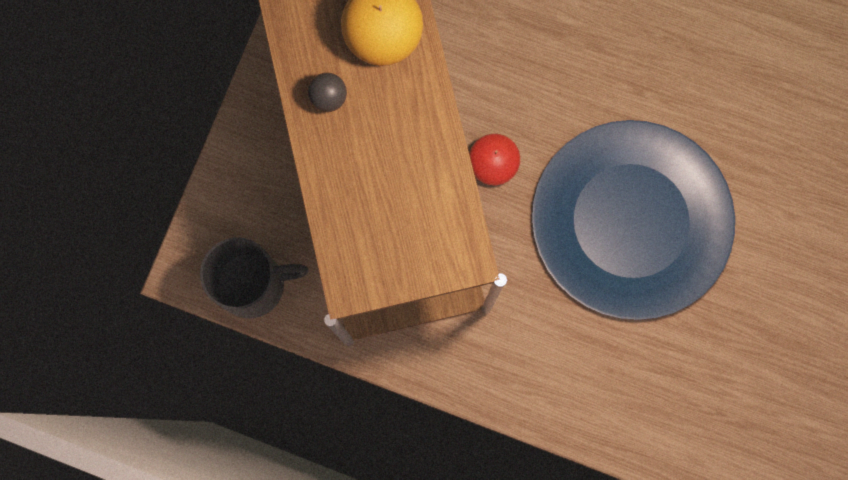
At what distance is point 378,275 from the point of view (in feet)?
3.667

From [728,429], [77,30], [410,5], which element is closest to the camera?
[410,5]

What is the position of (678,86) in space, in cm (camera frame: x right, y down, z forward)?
(32.5, -19.6, 143.0)

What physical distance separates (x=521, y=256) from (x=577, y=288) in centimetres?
8.0

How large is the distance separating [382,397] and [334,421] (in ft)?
0.343

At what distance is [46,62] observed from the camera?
231.7cm

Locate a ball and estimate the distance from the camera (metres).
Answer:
[327,92], 1.109 metres

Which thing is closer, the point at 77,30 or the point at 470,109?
the point at 470,109

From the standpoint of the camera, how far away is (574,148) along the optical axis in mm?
1400

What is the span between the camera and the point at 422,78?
1.152m

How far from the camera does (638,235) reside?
1394 millimetres

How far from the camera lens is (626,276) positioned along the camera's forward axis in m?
1.385

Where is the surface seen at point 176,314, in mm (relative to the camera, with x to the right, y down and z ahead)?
(-492, 148, 2228)

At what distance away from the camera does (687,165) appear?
1.400m

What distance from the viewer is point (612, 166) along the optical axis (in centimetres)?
140.9

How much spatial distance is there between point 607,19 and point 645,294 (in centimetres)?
36.0

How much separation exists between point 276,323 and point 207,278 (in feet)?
0.372

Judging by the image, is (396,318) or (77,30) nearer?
(396,318)
